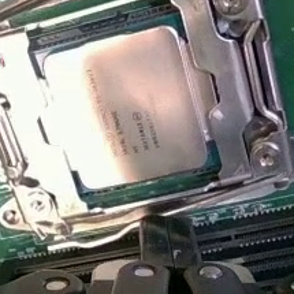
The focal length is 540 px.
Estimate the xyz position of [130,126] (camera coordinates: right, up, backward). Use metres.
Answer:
(-0.005, 0.006, -0.151)

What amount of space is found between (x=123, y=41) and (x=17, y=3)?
0.105ft

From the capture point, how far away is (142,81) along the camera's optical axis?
5.71 inches

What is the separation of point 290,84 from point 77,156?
0.209 feet

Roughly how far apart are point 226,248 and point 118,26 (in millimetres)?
77

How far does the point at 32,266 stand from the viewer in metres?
0.177

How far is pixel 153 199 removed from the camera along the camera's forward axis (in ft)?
0.534

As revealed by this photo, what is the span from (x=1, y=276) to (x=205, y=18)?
0.105 m

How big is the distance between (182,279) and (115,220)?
0.055 meters

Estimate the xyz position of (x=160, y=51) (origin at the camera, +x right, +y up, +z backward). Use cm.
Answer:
(0.4, 2.5, -14.1)

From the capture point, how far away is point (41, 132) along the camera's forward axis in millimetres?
154

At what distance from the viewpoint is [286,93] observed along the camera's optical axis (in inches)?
5.98

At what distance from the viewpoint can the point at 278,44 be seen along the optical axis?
0.146 m

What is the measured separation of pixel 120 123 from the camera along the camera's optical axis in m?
0.151

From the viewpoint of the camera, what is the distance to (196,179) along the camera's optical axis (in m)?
0.161

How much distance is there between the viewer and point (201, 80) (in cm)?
14.5

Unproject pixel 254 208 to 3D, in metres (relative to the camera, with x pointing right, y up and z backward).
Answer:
(0.033, -0.018, -0.168)

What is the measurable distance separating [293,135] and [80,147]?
0.201 feet
